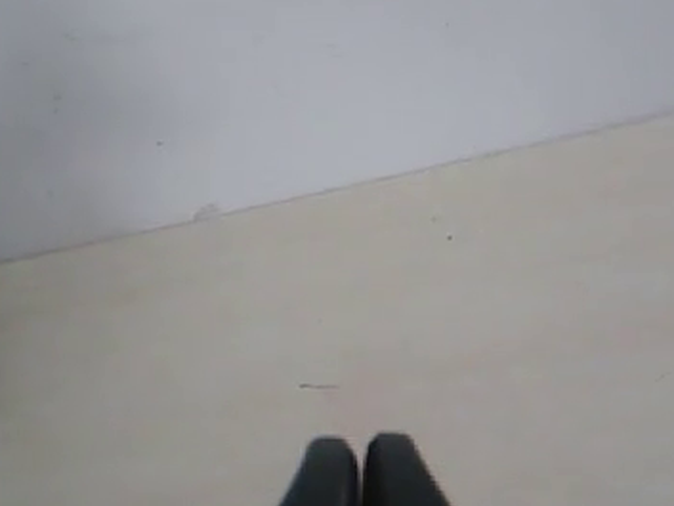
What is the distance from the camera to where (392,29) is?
0.637m

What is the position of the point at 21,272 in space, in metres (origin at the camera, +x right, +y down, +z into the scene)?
(-0.245, 0.015, 0.745)

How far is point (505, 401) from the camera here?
1.447 feet

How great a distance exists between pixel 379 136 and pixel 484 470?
0.328 meters

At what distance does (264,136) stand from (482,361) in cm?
28.6

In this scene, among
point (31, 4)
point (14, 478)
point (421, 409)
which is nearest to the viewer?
point (421, 409)

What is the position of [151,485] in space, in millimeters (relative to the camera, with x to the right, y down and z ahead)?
(-90, 114, 463)

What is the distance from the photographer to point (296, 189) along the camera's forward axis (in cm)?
70.8

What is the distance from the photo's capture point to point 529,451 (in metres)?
0.408

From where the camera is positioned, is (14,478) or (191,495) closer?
(191,495)

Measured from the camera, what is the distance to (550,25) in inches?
24.69

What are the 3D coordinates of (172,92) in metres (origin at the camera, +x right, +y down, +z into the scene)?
(-0.117, -0.114, 0.675)

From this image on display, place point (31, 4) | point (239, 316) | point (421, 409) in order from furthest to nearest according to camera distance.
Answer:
point (31, 4) > point (239, 316) > point (421, 409)

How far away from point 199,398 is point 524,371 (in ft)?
0.587

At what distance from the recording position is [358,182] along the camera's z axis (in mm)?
702

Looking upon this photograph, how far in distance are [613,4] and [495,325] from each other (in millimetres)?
254

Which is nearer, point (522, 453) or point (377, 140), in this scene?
point (522, 453)

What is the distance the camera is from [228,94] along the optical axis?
67.2cm

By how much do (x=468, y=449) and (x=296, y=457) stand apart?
8.4cm

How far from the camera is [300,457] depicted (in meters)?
0.449

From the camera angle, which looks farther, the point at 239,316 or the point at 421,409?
the point at 239,316

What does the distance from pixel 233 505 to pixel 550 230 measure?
256mm

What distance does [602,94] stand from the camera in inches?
25.54
